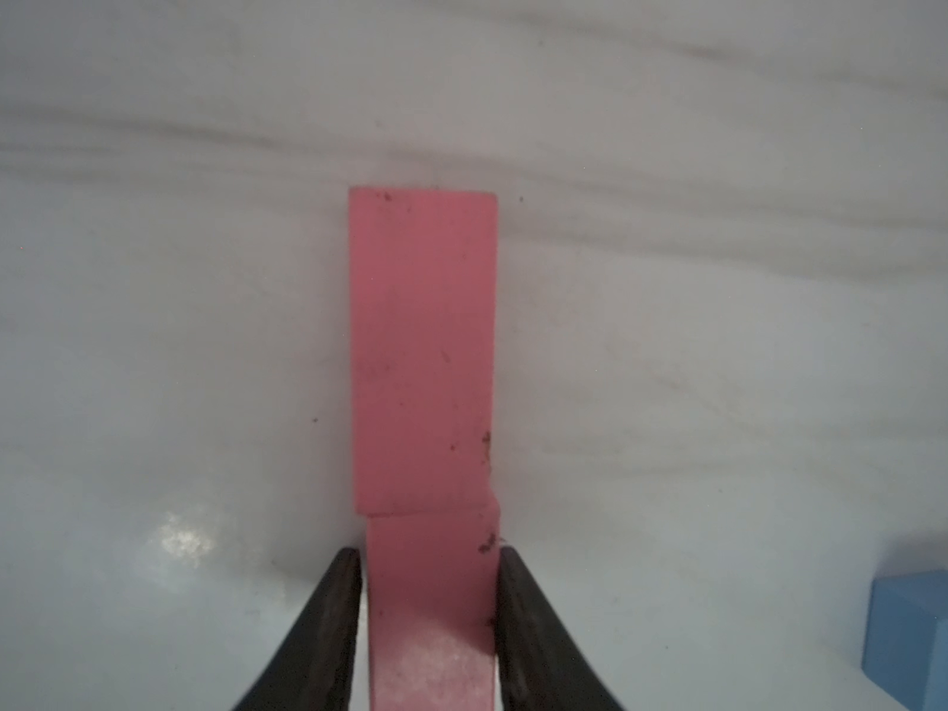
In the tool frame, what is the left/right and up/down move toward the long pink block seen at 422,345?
0.001 m left / 0.054 m up
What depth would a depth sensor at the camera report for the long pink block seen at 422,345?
0.075 m
